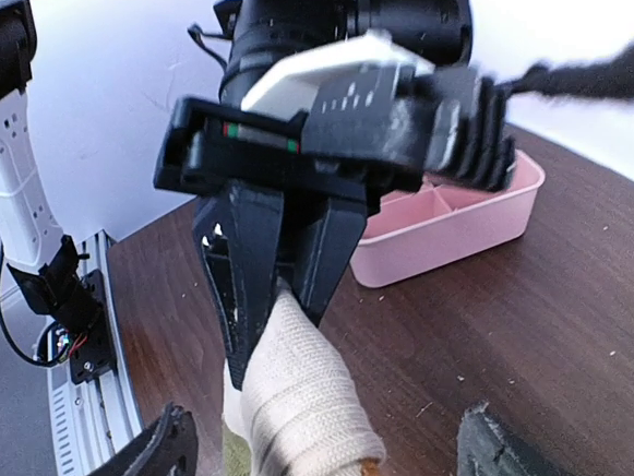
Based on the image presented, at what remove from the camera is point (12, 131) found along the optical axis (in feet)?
0.78

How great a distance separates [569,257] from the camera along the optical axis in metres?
0.36

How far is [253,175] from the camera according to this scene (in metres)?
0.12

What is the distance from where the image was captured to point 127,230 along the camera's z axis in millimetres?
647

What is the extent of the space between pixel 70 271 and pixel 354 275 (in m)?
0.34

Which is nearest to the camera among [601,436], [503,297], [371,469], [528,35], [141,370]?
[371,469]

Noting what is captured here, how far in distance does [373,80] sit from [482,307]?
332mm

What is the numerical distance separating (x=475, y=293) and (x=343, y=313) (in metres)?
0.14

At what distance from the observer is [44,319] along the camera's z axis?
0.47m

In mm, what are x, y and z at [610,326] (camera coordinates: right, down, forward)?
(297, 92, 285)

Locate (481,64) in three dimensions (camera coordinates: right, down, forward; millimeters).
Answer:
(312, -326, 600)

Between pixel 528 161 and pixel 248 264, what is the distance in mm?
367

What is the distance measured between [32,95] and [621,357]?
82.9 cm

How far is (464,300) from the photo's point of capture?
35.9 centimetres

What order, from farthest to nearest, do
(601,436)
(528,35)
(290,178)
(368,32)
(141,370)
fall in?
(528,35) > (141,370) > (601,436) > (368,32) > (290,178)

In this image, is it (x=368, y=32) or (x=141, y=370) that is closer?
(x=368, y=32)

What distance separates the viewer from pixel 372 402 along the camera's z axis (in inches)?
12.06

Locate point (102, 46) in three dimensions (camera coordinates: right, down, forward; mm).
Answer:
(-335, -295, 454)

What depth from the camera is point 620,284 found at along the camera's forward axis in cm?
31.2

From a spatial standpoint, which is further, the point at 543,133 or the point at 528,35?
the point at 543,133

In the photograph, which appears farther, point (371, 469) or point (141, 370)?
point (141, 370)

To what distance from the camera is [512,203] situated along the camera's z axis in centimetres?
34.7

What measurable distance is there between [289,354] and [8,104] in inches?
12.17
